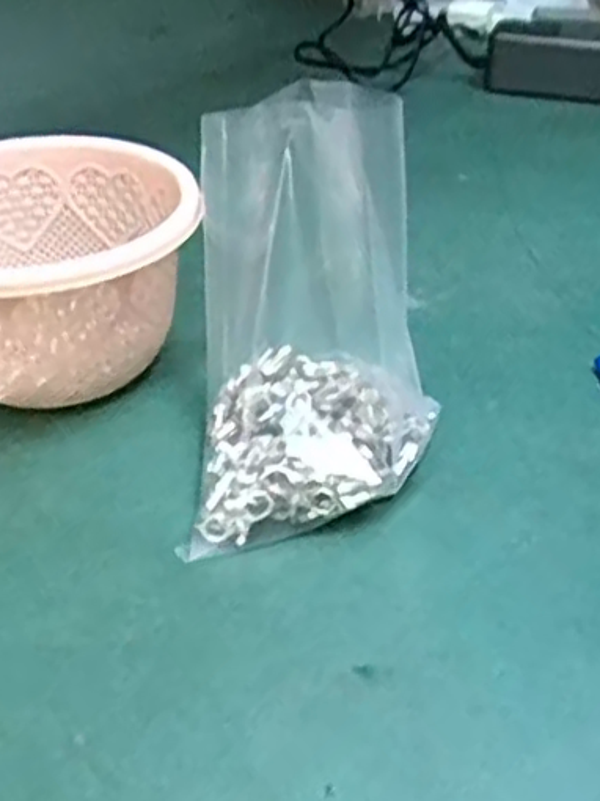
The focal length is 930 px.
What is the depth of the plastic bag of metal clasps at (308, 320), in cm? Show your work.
Edge pixels: (320, 80), (293, 537)
True size ≈ 18.5 cm
Size in pixels = sqrt((320 - 293)^2 + (537 - 80)^2) = 458 px
Distance from the camera = focal length * true size / size in pixels = 930 * 18.5 / 458 = 37.6 cm
